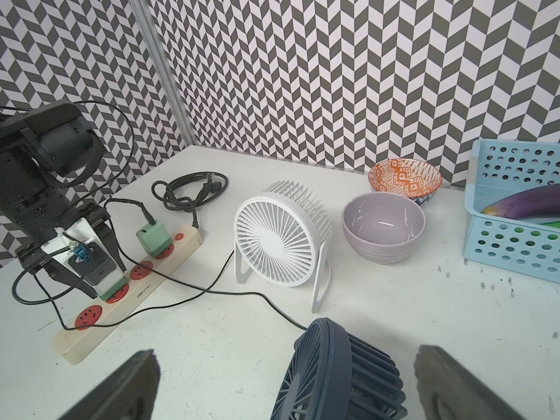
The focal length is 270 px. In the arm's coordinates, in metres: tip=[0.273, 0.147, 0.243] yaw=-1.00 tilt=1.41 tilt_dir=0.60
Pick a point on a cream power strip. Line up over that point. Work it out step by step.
Cream power strip: at (132, 286)
Spot straight below the gripper: below the picture
Gap right in the picture ≈ -0.250 m
Gap up in the picture ≈ 0.218 m
Picture right, in the arm's axes = (cos(yaw), sin(yaw)) = (cos(-1.00), sin(-1.00)) = (0.540, -0.841)
Picture up, in the arm's axes = (-sin(yaw), cos(yaw)) = (0.841, 0.540)
Move = gap right · picture right + gap up · picture up = -0.250 · (0.540, -0.841) + 0.218 · (0.841, 0.540) = (0.048, 0.328) m
New position = tip + move = (0.273, 0.147) + (0.048, 0.328) = (0.321, 0.475) m
Length of the move = √(0.048² + 0.328²) = 0.331 m
Lined up before the move (within 0.02 m)? 0.331 ≥ 0.02, so no
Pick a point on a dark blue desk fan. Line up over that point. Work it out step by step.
Dark blue desk fan: at (336, 381)
Spot straight below the gripper: below the picture
Gap right in the picture ≈ 0.028 m
Gap up in the picture ≈ 0.028 m
Picture right, in the arm's axes = (cos(yaw), sin(yaw)) = (cos(-1.00), sin(-1.00)) = (0.540, -0.841)
Picture up, in the arm's axes = (-sin(yaw), cos(yaw)) = (0.841, 0.540)
Move = gap right · picture right + gap up · picture up = 0.028 · (0.540, -0.841) + 0.028 · (0.841, 0.540) = (0.039, -0.008) m
New position = tip + move = (0.273, 0.147) + (0.039, -0.008) = (0.312, 0.139) m
Length of the move = √(0.039² + (-0.008)²) = 0.040 m
Lined up before the move (within 0.02 m)? 0.040 ≥ 0.02, so no
